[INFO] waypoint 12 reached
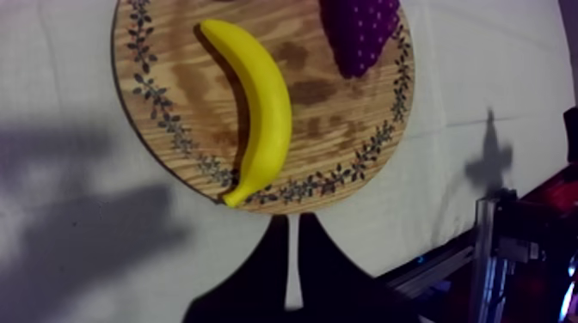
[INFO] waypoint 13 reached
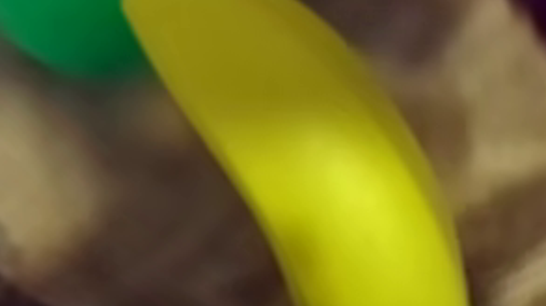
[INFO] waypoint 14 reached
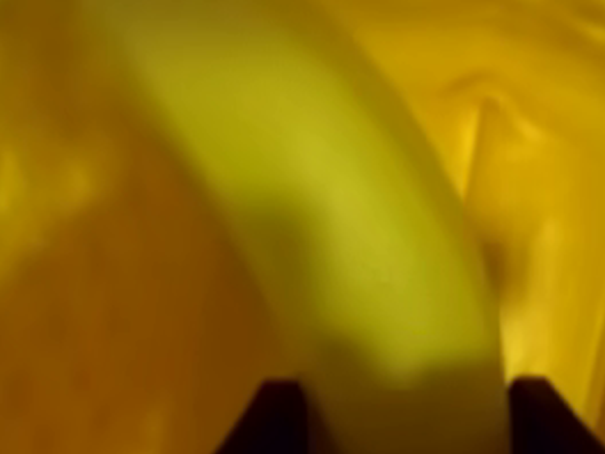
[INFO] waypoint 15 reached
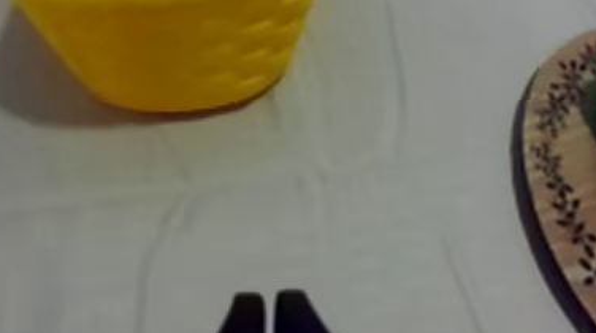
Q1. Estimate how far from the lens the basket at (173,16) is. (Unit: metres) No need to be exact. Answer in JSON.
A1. {"answer_m": 0.31}

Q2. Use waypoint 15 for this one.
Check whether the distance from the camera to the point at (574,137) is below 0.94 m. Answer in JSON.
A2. {"answer": true}

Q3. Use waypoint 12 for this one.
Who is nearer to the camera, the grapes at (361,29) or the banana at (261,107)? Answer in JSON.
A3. {"answer": "banana"}

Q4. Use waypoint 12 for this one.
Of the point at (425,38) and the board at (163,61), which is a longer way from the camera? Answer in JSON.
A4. {"answer": "point at (425,38)"}

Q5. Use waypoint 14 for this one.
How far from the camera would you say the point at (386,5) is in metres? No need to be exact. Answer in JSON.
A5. {"answer_m": 0.21}

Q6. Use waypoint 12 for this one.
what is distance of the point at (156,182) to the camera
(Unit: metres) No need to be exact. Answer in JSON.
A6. {"answer_m": 0.27}

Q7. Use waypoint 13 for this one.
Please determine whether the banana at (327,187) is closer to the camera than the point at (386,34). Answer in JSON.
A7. {"answer": true}

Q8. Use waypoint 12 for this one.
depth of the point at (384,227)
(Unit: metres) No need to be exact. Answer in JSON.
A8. {"answer_m": 0.37}

